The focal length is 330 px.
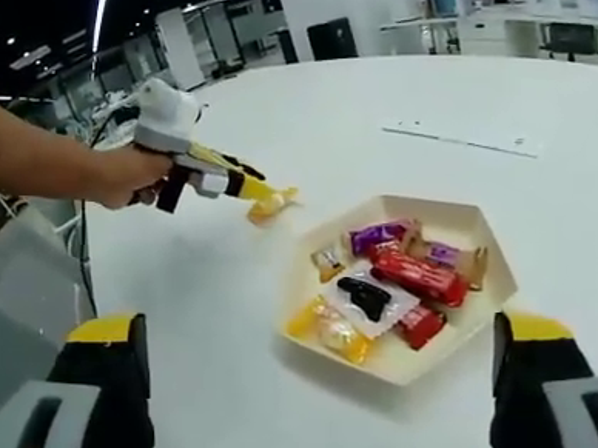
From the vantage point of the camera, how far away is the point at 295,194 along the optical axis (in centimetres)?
48.0

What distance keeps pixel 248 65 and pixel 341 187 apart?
18.636ft

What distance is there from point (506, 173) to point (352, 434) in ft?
1.18

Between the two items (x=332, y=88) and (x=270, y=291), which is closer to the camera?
(x=270, y=291)

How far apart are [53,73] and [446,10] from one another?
650.9cm

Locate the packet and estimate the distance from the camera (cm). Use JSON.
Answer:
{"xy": [267, 205], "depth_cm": 43.2}

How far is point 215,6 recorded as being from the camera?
5194 mm

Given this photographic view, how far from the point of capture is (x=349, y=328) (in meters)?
0.25

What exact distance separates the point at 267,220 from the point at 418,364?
289 millimetres

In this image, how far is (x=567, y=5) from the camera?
1223 millimetres

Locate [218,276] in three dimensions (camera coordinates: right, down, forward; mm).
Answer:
(-99, 66, 387)

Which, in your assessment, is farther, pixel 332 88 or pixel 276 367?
pixel 332 88

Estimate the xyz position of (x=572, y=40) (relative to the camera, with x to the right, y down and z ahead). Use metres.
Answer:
(2.483, -1.555, 1.787)

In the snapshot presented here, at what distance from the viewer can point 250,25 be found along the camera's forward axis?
199.37 inches

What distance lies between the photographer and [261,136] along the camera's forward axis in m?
0.76

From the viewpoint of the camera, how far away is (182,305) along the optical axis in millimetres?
360

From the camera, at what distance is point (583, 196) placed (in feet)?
0.90

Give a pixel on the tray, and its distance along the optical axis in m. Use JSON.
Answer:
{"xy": [463, 220], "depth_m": 0.300}

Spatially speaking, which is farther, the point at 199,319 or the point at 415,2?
the point at 415,2
